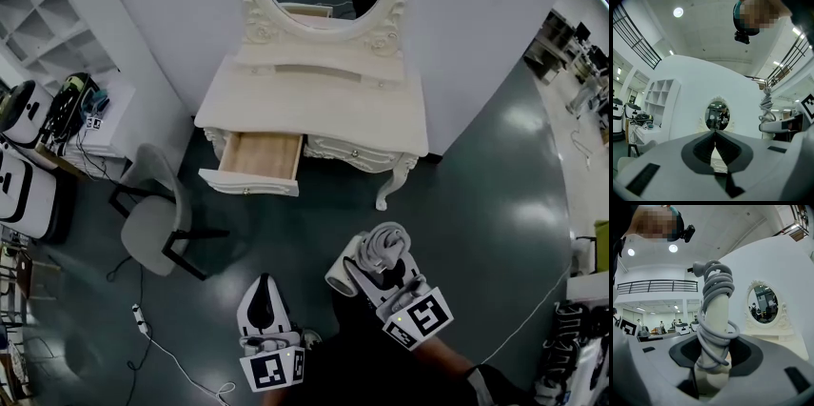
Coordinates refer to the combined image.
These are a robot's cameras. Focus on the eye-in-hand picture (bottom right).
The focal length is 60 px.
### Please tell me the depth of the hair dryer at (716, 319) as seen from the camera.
about 8.5 centimetres

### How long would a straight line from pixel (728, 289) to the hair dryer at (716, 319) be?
about 5.2 centimetres

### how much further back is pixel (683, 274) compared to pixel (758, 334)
about 322.5 centimetres

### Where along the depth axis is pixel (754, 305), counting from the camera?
about 82.0 centimetres

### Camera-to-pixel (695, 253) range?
about 328.9 centimetres

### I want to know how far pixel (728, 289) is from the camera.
about 9.5 centimetres

